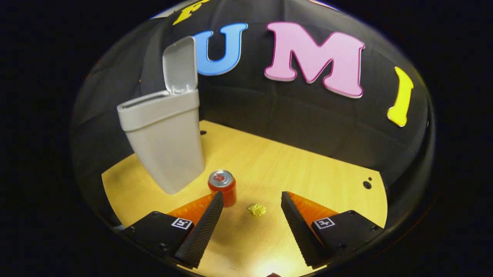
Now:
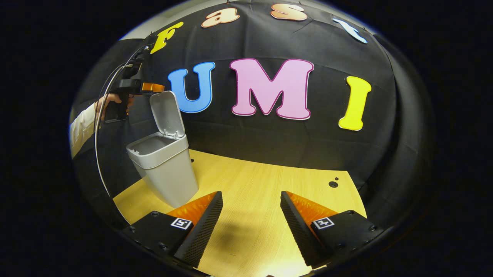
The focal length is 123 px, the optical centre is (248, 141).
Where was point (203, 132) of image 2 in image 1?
[222, 100]
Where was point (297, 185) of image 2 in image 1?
[331, 179]
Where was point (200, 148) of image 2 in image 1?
[216, 119]
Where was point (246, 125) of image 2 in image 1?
[280, 94]
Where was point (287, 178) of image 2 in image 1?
[320, 169]
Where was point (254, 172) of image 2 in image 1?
[281, 156]
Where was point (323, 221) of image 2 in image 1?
on the gripper
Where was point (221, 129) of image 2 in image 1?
[246, 96]
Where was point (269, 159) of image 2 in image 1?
[300, 142]
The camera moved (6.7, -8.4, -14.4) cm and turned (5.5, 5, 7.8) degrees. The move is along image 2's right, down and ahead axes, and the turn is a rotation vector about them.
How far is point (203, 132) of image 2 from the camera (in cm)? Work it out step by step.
Same point in image 1: (222, 100)
Lens distortion: too large to triangulate
Depth by eye ≈ 67.3 cm
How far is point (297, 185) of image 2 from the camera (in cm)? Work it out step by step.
Same point in image 1: (331, 179)
Lens distortion: too large to triangulate
Depth by eye ≈ 50.3 cm
